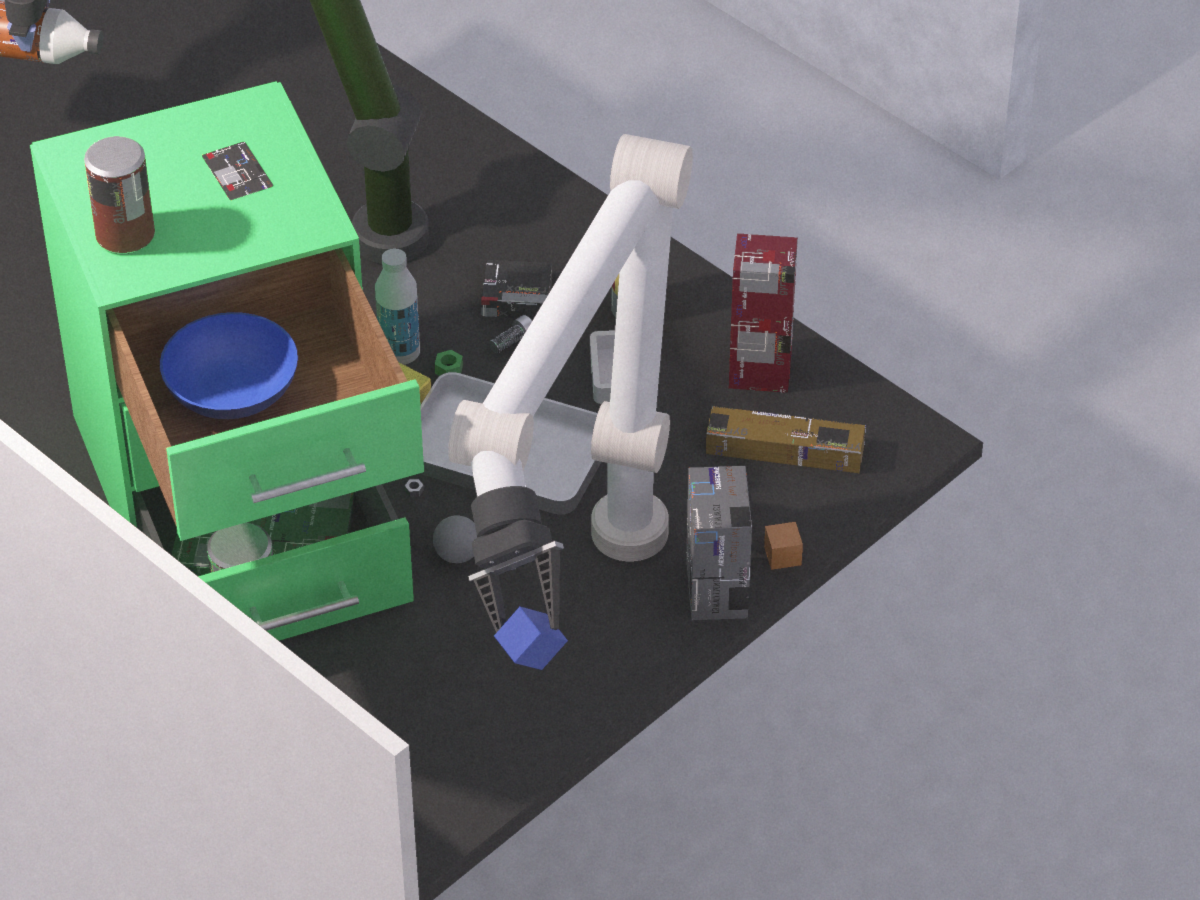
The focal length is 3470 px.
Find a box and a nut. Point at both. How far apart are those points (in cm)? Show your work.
Box: at (762, 312), depth ≈ 422.1 cm
Nut: at (448, 359), depth ≈ 434.8 cm
Offset across the image ≈ 39.1 cm
Depth offset = 434.8 - 422.1 = 12.7 cm
Total distance = sqrt(offset across the image^2 + depth offset^2) = sqrt(39.1^2 + 12.7^2) = 41.1 cm
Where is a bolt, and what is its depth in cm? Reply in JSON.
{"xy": [511, 334], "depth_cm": 435.6}
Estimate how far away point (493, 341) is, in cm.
434.6
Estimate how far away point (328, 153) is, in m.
4.625
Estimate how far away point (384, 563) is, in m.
4.005
